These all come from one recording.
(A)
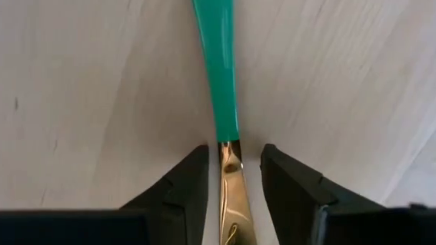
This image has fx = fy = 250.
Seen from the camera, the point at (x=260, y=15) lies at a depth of ninety-one millimetres.
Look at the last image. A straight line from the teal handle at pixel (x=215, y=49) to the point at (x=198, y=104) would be twenty-three millimetres long.
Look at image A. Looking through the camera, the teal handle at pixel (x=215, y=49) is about eighty-eight millimetres away.
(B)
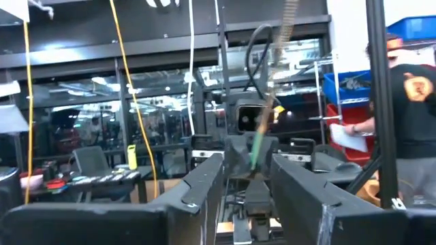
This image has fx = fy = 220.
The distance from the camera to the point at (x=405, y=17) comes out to one thousand eight hundred twelve millimetres.
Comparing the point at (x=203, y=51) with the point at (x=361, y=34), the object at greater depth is the point at (x=203, y=51).
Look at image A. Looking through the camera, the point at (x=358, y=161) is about one hundred twenty millimetres away.
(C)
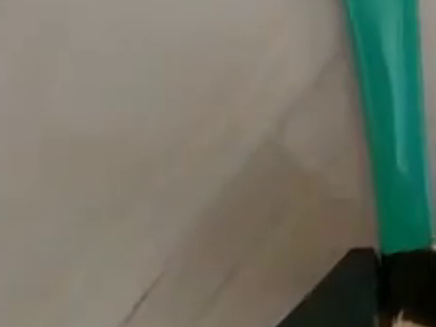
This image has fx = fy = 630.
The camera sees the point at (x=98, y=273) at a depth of ninety-eight millimetres.
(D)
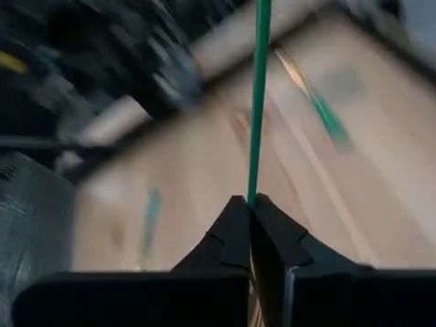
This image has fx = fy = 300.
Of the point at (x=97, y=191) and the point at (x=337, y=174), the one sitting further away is the point at (x=97, y=191).
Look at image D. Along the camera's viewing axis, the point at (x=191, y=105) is six hundred fifteen millimetres out.
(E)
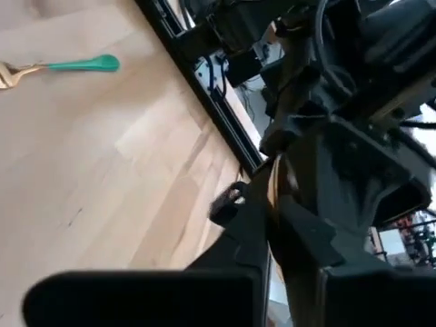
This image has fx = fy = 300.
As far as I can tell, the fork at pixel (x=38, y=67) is three hundred millimetres from the camera.
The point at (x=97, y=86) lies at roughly three hundred fifty-nine millimetres from the camera.
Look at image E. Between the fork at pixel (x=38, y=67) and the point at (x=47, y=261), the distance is one hundred eighty-eight millimetres.
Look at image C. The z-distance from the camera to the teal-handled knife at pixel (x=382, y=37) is eighty-seven millimetres.
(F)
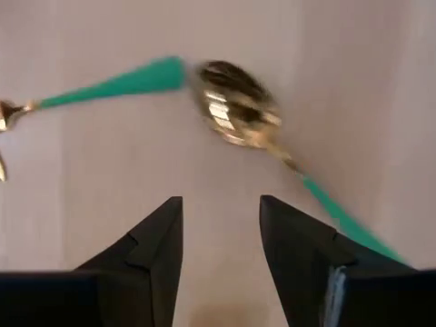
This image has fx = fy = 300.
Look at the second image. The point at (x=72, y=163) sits two thousand eight hundred seventy-five millimetres from the camera.
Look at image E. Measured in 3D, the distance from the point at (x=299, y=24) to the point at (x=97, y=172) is two hundred forty-four millimetres.
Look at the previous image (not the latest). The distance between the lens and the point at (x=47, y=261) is two hundred forty-five millimetres.
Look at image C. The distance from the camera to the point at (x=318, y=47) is eighty-nine millimetres.
